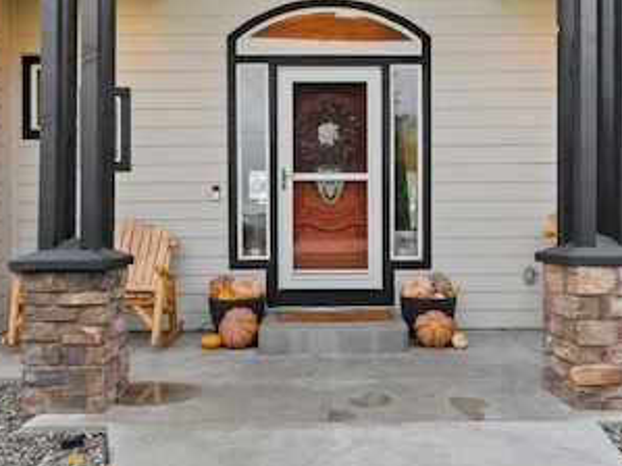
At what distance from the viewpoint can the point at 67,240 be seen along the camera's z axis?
322 centimetres

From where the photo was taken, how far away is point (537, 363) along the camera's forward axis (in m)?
4.00

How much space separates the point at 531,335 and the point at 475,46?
2.31 metres

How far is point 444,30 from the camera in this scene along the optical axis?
532 cm

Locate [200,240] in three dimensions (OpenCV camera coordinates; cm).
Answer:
(-87, 6, 534)

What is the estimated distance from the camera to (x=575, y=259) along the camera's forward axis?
3.02 meters

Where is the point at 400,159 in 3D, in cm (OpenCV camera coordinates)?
(72, -59, 537)

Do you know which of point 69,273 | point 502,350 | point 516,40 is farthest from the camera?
point 516,40

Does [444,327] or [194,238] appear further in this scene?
[194,238]

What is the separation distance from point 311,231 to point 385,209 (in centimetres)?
63

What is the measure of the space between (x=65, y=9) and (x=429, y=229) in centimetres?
313

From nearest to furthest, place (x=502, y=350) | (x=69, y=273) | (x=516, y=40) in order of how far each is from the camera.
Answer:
(x=69, y=273)
(x=502, y=350)
(x=516, y=40)

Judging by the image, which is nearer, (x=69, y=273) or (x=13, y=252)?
(x=69, y=273)

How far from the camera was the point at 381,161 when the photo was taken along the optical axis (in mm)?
5339

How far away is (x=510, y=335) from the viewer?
502cm

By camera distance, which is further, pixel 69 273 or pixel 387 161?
pixel 387 161

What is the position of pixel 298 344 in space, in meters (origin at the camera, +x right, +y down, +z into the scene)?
(-0.08, 0.73, 4.38)

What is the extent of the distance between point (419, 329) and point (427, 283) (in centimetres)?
39

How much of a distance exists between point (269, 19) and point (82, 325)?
3.18m

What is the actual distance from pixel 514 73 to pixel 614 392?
9.93ft

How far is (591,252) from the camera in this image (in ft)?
9.93

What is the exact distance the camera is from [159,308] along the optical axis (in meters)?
4.64

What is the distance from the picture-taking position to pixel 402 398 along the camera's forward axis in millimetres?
3284
